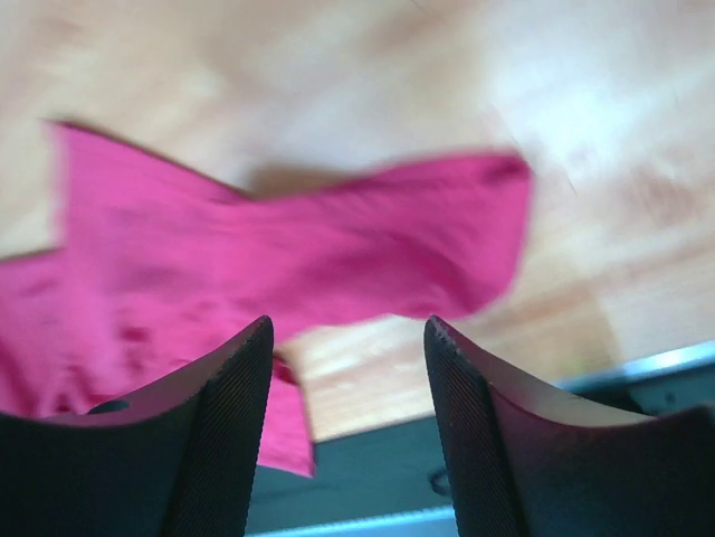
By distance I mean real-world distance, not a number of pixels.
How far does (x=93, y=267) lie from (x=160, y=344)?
0.083 metres

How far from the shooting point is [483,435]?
0.084m

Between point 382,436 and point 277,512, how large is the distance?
0.646 ft

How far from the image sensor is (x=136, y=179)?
0.287 meters

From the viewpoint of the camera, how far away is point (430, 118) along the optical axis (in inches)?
9.06

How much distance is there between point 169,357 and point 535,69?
1.146 ft

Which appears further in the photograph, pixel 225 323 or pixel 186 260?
pixel 225 323

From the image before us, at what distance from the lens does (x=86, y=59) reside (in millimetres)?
250

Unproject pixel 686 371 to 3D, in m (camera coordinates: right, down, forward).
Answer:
(0.215, 0.068, 0.275)

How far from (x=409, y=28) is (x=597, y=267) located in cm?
17.3

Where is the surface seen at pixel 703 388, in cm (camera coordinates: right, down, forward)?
(22.8, 7.9, 27.8)

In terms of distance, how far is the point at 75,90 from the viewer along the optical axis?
0.858 feet

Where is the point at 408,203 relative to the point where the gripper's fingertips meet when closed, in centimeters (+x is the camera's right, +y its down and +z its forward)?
(3.3, -5.7, 10.1)

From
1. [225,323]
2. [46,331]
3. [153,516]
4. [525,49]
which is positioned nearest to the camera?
[153,516]

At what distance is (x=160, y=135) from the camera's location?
0.267 metres

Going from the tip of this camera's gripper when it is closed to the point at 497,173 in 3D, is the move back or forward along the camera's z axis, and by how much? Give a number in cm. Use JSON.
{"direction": "forward", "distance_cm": 8.4}

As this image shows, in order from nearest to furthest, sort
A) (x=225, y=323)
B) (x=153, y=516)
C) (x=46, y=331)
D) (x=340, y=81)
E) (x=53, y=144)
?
(x=153, y=516) < (x=340, y=81) < (x=53, y=144) < (x=225, y=323) < (x=46, y=331)

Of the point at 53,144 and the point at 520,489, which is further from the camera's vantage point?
the point at 53,144

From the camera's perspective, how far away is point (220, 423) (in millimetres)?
88

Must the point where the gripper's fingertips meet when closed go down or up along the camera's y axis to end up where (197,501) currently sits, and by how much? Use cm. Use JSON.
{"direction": "down", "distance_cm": 2.1}

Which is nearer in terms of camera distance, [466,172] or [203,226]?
[466,172]

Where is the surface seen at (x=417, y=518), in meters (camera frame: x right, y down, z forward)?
(0.065, 0.253, 0.431)

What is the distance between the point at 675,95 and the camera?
0.202 metres

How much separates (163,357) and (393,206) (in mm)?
256

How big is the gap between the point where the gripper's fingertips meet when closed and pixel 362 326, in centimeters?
17.0

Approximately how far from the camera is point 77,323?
381 mm

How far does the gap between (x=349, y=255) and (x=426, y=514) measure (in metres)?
0.301
